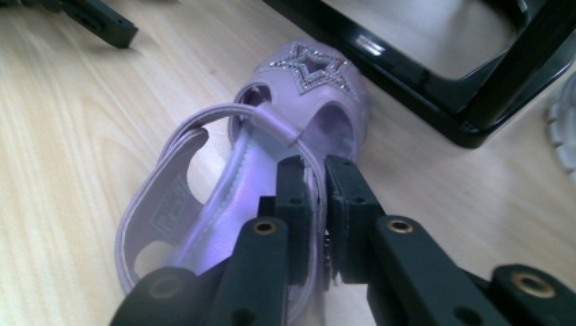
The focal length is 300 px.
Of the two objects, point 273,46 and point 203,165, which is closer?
point 203,165

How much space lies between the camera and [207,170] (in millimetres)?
162

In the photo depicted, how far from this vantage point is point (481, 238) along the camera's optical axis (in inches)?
5.68

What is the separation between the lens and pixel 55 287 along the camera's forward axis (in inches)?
4.96

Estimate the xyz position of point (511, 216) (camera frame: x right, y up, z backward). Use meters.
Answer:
(0.116, -0.028, -0.152)

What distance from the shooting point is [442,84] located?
0.612 feet

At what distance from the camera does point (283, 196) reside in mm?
78

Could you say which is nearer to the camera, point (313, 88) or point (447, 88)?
point (313, 88)

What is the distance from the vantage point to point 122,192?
0.15m

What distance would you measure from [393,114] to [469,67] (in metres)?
0.09

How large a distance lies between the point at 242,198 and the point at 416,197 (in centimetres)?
9.5

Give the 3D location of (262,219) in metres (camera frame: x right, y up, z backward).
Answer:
(-0.006, -0.014, -0.071)

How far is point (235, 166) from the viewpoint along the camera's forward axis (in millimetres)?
123

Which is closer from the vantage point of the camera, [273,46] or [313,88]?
[313,88]

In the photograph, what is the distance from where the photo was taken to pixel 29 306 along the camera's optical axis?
12.2 cm

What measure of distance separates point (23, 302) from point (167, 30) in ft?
0.66

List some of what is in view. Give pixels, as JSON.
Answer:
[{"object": "lilac sandal", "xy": [272, 169]}]

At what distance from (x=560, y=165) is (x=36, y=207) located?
0.29 metres
